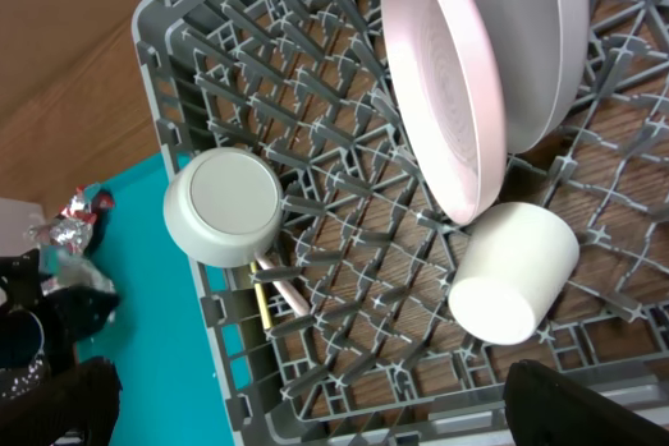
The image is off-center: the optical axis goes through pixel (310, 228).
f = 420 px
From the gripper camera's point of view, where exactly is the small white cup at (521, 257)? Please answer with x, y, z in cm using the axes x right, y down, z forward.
[13.7, 1.9, 27.1]

